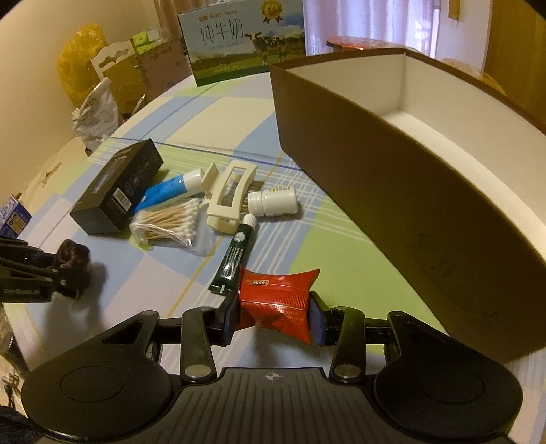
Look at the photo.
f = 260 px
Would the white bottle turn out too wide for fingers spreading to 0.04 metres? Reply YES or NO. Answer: NO
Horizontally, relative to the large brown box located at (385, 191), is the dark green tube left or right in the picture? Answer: Left
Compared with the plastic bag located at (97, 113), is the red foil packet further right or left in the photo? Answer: Right
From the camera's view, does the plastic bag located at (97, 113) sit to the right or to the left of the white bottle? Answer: Left
